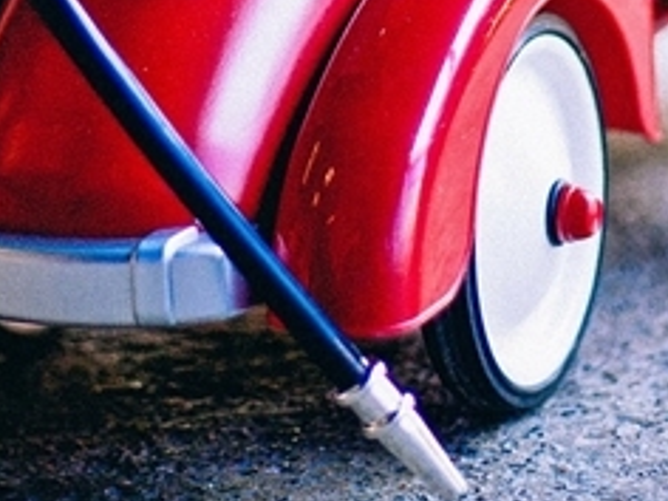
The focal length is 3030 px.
Less than 0.58 meters from the camera: is that where the red wheel fender at 445,86 is? Reply YES or NO.

NO.

Less than 3 meters from the camera: is that where the red ride-on fire truck is? Reply YES or NO.

YES.

Less than 0.93 meters from the camera: is that where pixel 281,80 is? Reply YES or NO.

NO.

Less than 3 meters from the camera: is that where the white rubber wheel at 530,233 is? Reply YES or NO.

YES.

Less than 0.7 meters from the camera: is that where pixel 111,264 is? Reply YES or NO.

NO.

Less than 0.71 meters from the camera: is that where pixel 652,154 is? Reply YES or NO.

NO.

